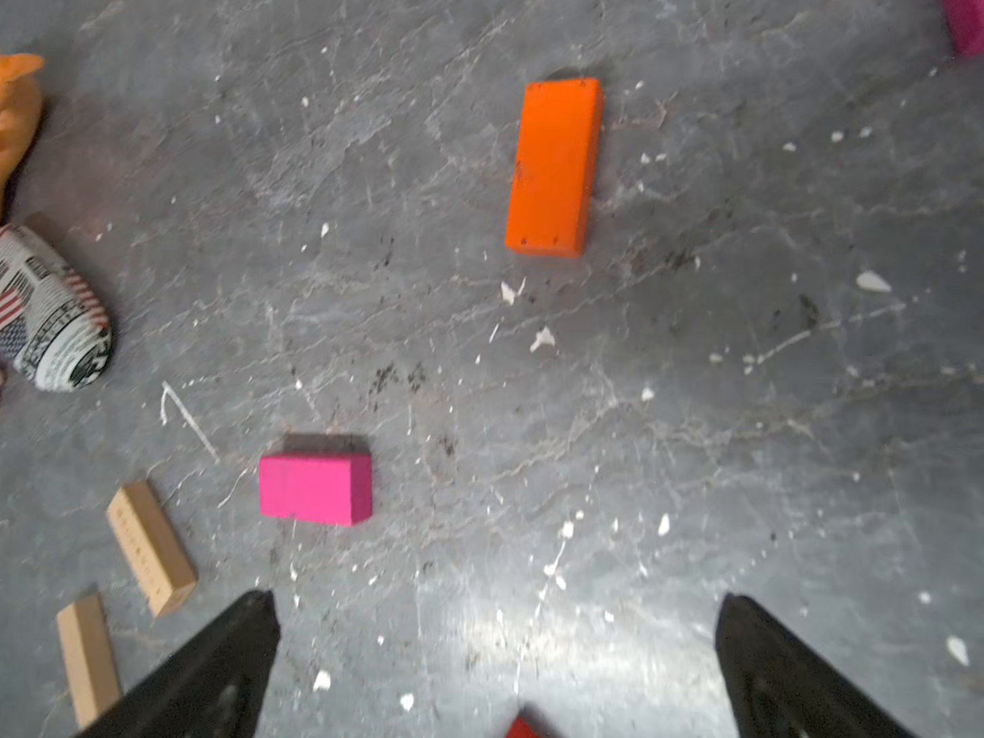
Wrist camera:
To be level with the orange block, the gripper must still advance 12.5 centimetres.
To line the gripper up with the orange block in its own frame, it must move 6.9 centimetres up.
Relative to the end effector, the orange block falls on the right.
